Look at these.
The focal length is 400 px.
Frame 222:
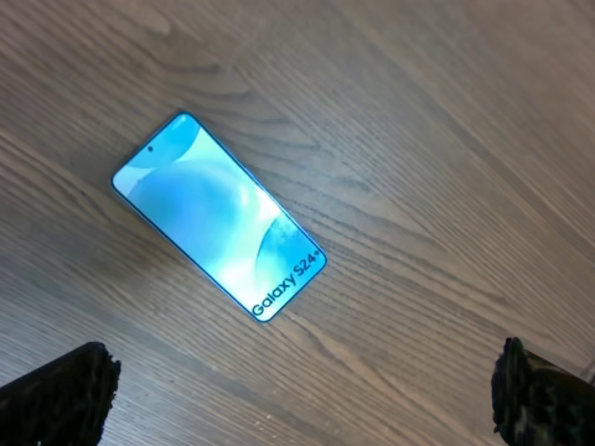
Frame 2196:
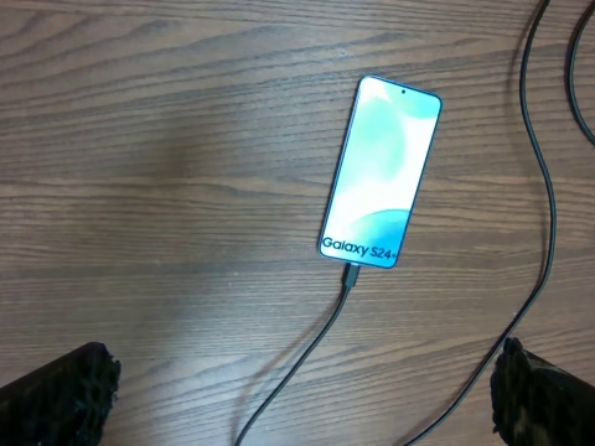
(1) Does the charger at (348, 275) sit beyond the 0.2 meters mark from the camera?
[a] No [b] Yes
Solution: [b] Yes
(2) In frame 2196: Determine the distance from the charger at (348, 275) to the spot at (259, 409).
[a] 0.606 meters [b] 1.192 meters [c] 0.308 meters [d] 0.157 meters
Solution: [d] 0.157 meters
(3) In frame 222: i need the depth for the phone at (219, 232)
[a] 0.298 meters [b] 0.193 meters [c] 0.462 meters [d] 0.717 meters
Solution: [a] 0.298 meters
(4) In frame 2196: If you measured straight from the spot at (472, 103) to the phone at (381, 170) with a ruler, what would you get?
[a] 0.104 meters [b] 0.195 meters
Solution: [a] 0.104 meters
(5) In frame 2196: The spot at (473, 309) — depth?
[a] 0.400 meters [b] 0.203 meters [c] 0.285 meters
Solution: [a] 0.400 meters
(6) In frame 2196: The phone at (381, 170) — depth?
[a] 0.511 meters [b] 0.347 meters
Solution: [b] 0.347 meters
